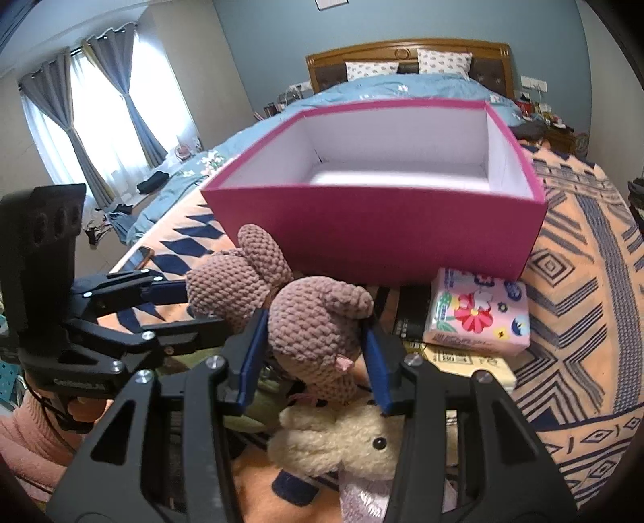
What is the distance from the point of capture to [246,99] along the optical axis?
246.9cm

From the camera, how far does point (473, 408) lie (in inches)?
2.06

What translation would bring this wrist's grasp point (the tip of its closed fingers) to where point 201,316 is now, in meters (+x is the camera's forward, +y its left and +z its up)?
(0.012, 0.071, -0.004)

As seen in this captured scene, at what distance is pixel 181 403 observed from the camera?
0.061 metres

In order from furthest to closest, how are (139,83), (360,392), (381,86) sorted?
(139,83), (381,86), (360,392)

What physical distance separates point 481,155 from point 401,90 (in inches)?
51.55

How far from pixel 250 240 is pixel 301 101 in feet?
6.123

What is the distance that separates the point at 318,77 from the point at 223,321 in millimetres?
2409

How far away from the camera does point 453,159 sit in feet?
1.002

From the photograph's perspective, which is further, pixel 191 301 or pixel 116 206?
pixel 116 206

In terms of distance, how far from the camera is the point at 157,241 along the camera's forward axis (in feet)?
1.394

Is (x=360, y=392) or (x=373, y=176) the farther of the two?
(x=373, y=176)

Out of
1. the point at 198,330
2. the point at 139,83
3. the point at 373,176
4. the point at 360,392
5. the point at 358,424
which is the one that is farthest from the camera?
the point at 139,83

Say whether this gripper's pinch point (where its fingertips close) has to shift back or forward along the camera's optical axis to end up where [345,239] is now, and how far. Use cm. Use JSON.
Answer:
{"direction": "forward", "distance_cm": 5.8}

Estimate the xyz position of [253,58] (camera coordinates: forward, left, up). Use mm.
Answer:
(2050, 638, 2123)

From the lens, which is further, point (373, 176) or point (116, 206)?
point (116, 206)

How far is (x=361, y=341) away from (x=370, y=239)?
9.1cm

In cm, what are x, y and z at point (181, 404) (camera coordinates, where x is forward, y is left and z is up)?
(6.1, 4.3, -5.0)

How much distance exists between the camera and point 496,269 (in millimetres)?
140

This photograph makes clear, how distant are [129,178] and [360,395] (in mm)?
2680

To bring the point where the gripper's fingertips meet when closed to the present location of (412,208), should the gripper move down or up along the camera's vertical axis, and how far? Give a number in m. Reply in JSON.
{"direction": "up", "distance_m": 0.063}

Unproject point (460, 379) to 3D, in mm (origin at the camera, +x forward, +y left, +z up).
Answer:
(64, -50, -43)

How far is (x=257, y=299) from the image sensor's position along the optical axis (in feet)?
0.450

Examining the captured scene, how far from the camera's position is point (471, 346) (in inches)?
4.78

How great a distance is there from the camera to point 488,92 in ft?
3.252

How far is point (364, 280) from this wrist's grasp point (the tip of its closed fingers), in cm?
10.2

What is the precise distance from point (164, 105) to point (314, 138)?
2470mm
